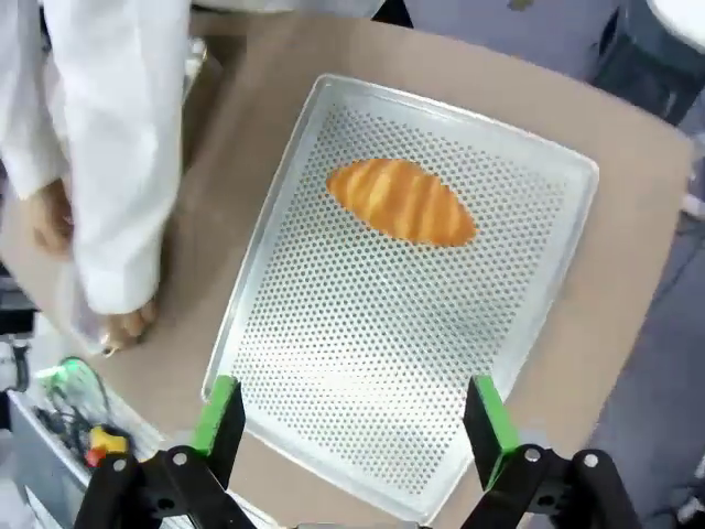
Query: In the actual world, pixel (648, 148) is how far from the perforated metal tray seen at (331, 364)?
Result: 39 cm.
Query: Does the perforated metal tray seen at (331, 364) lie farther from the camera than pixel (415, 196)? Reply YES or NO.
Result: YES.
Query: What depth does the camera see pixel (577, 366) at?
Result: 33 cm.
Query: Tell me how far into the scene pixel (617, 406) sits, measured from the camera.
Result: 103 cm.
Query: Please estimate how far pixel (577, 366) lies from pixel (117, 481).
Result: 37 cm.
